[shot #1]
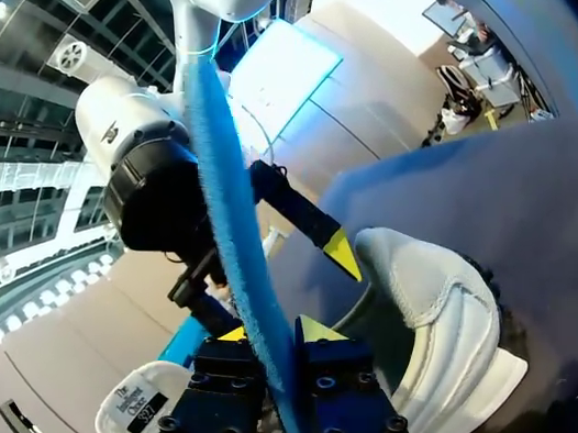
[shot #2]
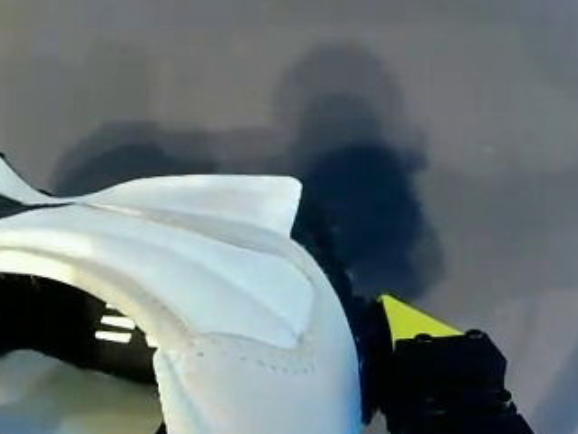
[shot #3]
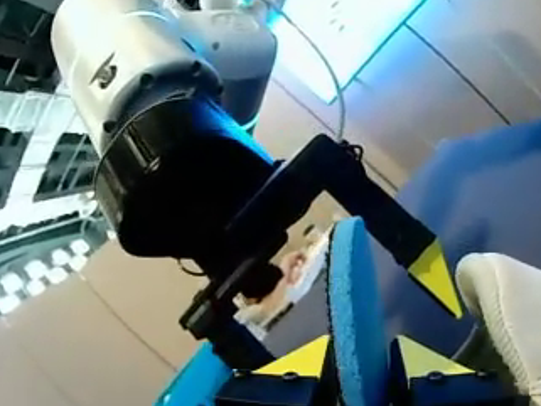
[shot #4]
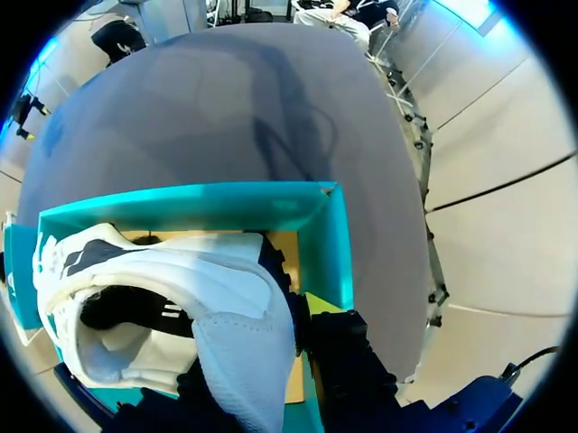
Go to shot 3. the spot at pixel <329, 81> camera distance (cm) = 180.2
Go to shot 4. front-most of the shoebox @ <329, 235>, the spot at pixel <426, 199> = shoebox @ <329, 235>
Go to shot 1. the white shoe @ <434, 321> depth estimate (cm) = 6.1
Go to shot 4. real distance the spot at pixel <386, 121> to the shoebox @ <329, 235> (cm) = 33.4
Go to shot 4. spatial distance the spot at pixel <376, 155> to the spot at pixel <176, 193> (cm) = 30.6
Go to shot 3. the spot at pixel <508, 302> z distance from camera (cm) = 7.2
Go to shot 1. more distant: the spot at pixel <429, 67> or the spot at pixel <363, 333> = spot at pixel <429, 67>
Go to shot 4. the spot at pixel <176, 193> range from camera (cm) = 10.7
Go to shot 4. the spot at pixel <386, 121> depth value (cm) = 31.4
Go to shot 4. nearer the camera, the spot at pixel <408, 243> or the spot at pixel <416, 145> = spot at pixel <408, 243>
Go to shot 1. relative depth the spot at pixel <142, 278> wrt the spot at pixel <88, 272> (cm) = -162.7
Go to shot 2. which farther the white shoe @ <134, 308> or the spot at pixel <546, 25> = spot at pixel <546, 25>
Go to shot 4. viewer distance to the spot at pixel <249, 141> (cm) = 26.9
